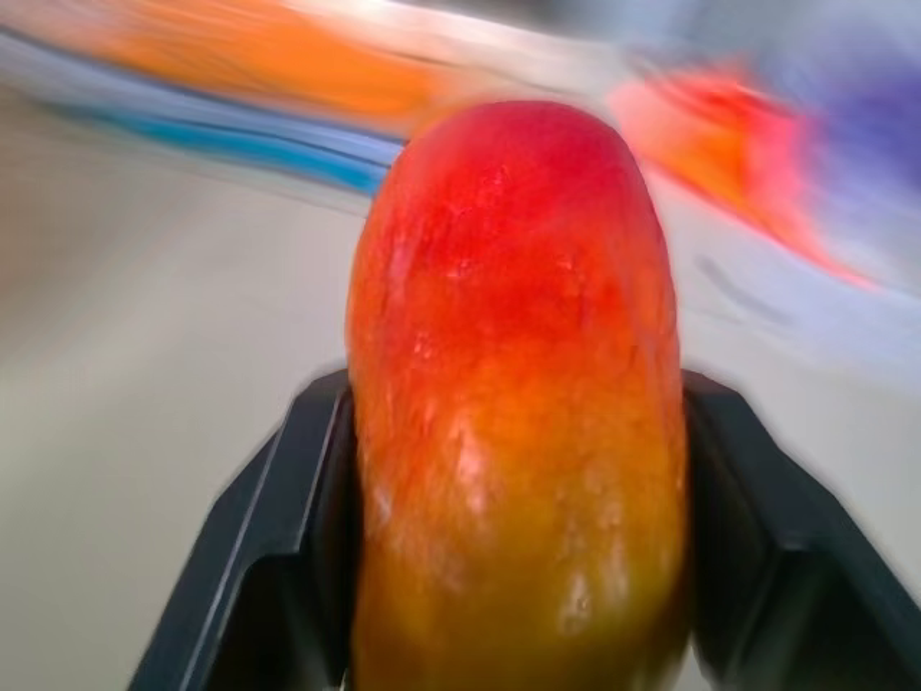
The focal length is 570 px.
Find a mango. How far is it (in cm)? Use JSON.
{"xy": [513, 334], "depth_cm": 6.0}
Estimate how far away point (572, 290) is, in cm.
6.2
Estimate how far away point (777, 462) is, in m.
0.062
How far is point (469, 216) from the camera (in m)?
0.066
